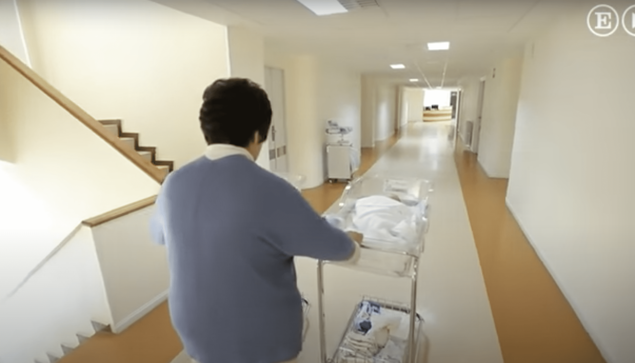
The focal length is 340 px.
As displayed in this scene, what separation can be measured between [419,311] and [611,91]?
192cm

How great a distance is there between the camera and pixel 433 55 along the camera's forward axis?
5625 millimetres

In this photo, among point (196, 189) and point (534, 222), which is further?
point (534, 222)

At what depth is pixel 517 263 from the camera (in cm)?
324

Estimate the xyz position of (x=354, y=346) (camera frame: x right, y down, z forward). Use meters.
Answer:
(0.22, 0.98, 2.02)

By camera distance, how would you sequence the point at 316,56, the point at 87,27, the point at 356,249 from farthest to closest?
the point at 316,56
the point at 87,27
the point at 356,249

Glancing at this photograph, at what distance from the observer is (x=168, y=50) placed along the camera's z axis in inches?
153

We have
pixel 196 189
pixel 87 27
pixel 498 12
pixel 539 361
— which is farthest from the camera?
pixel 87 27

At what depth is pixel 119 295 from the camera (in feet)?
7.97

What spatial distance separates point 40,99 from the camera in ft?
11.0

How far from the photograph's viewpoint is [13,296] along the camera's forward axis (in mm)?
3213

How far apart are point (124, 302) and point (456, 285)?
260cm

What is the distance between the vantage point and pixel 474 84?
389 inches

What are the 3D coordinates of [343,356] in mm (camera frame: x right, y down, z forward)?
(157, 1040, 2016)

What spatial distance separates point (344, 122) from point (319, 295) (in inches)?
224

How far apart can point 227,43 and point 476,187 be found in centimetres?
468

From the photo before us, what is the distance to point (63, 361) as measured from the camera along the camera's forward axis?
7.12ft

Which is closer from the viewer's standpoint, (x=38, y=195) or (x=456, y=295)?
(x=456, y=295)

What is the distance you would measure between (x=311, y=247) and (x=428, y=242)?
3.07 meters

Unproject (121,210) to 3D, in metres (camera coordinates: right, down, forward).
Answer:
(-1.43, 0.21, 2.47)

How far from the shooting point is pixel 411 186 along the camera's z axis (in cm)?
238

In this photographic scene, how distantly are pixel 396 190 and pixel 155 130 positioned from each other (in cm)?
326

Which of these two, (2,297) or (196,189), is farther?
(2,297)
